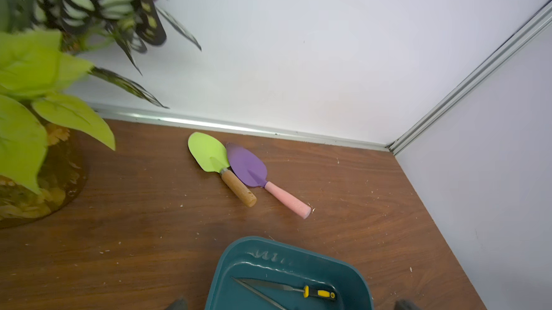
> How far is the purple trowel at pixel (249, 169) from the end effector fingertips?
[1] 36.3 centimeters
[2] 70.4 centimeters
1
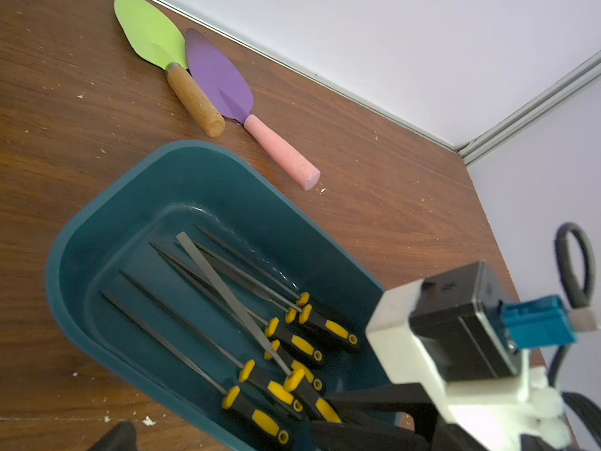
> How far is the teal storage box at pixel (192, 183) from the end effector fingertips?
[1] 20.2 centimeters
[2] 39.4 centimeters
1
